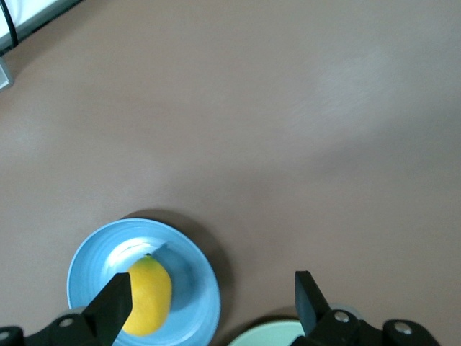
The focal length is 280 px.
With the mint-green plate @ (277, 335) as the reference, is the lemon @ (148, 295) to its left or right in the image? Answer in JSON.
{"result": "left"}
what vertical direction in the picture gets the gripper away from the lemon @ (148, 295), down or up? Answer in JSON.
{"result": "up"}
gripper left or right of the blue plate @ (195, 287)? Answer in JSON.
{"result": "right"}
